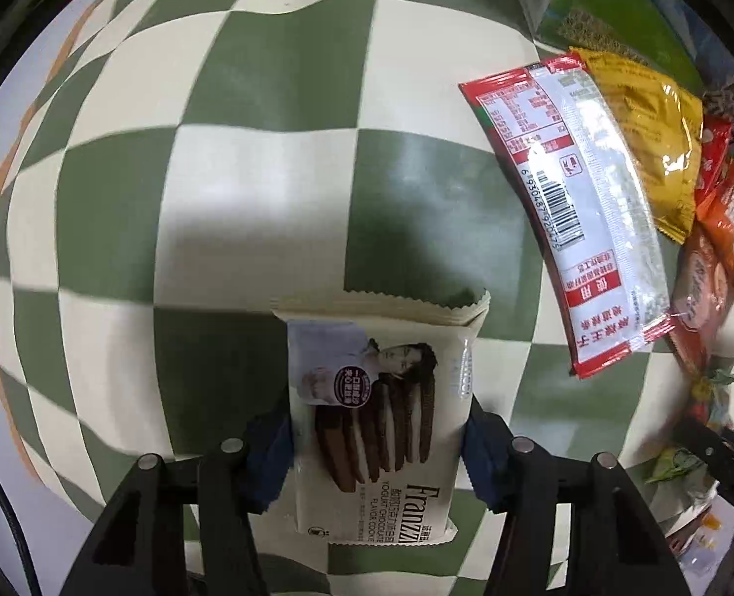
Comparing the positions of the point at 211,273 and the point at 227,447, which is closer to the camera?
the point at 227,447

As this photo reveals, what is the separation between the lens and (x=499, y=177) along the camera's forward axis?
11.9 cm

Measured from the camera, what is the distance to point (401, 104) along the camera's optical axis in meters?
0.12

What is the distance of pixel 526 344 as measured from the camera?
0.12 meters

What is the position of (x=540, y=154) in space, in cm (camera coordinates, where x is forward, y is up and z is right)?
(10.7, 6.5, 7.6)

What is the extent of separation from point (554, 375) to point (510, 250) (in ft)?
0.21

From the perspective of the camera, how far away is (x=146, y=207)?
0.11m

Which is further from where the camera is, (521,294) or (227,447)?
(521,294)

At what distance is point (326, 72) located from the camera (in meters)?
0.12

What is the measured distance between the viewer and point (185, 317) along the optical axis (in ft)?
0.38

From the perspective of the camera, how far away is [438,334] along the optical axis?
0.296ft

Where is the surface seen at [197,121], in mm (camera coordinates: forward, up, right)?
(113, 86, -84)

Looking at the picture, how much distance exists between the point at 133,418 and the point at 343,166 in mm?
166

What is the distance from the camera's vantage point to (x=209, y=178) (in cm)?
11.4

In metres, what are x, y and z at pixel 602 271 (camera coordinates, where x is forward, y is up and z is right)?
(0.109, 0.013, 0.109)

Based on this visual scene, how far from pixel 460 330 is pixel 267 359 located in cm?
7.8

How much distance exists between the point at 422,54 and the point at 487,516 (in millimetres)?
252

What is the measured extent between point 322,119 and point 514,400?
0.510 feet

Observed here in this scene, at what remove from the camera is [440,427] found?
91 millimetres

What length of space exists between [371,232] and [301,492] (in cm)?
10.4
